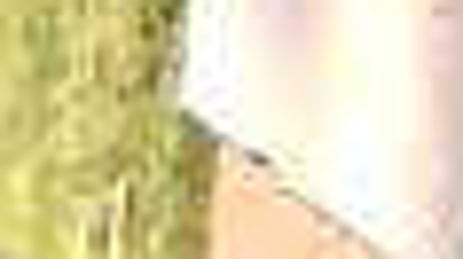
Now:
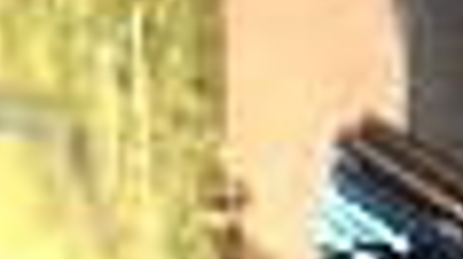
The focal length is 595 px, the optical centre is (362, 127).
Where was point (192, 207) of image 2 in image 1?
out of view
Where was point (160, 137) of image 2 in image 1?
out of view
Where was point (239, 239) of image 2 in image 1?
out of view
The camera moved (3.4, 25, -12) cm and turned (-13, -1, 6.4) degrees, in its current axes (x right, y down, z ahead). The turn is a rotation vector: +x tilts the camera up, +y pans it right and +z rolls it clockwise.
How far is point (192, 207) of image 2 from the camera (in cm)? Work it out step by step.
In image 1: out of view, so can't triangulate
Depth ≈ 243.9 cm
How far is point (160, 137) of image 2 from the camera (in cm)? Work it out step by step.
In image 1: out of view, so can't triangulate
Depth ≈ 234.8 cm
